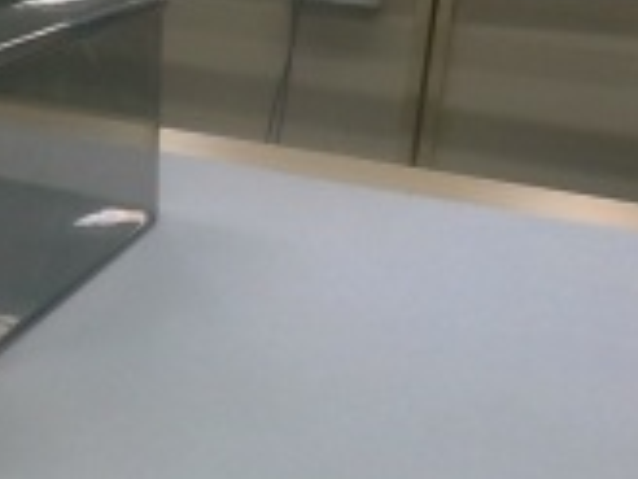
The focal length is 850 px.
need distance the spot at pixel (453,126) to the spot at pixel (632,220)
A: 0.50 m
B: 1.09 m
C: 0.74 m
D: 0.34 m
-> B
How far do you reckon the spot at pixel (573,25) is from the spot at pixel (616,103)?
A: 0.15 m
B: 0.26 m
-> A
For the spot at pixel (573,25) and the spot at pixel (110,282), which is farther from the camera?
A: the spot at pixel (110,282)
B: the spot at pixel (573,25)
-> B
Estimate depth: the spot at pixel (309,33).
A: 1.52 m
B: 5.05 m
C: 9.19 m
D: 2.77 m
-> A
